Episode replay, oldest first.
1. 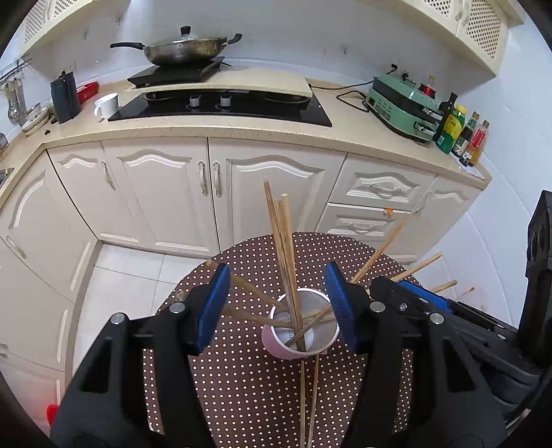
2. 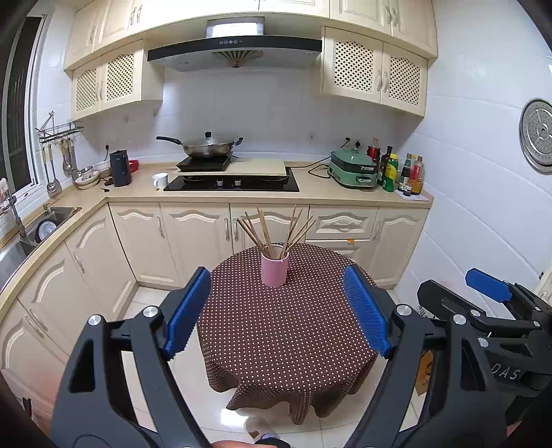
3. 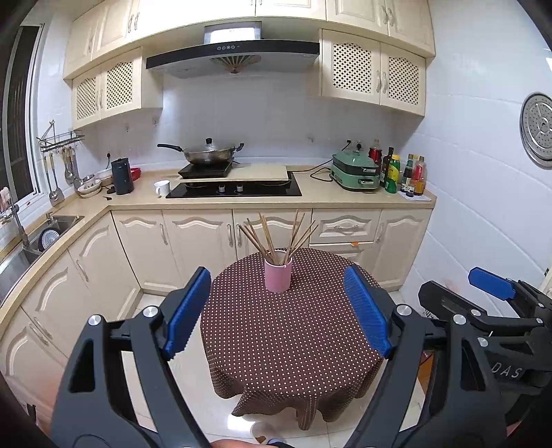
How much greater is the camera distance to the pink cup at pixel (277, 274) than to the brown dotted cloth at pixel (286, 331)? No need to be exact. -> 96 mm
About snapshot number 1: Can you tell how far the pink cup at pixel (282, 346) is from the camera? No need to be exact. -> 186 mm
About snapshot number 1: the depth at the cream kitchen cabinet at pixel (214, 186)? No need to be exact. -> 666 mm
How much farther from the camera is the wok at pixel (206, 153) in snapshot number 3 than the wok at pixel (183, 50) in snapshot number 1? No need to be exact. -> 609 mm
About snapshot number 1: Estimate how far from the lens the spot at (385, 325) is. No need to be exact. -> 65 mm
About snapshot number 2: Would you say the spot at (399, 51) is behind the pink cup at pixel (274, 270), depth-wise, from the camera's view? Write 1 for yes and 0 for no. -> 1
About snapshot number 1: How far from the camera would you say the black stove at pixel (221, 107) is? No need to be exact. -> 565 mm
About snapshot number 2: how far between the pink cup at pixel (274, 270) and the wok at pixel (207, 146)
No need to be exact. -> 800 mm
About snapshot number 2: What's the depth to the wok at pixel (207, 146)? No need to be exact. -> 1072 mm
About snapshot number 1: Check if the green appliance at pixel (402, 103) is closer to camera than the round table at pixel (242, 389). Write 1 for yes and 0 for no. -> 0
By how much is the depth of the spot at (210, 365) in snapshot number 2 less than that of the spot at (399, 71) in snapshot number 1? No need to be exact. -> 360 mm
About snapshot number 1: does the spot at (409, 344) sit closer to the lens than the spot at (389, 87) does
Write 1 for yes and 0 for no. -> 1
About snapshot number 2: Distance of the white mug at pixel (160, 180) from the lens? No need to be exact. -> 1040 mm
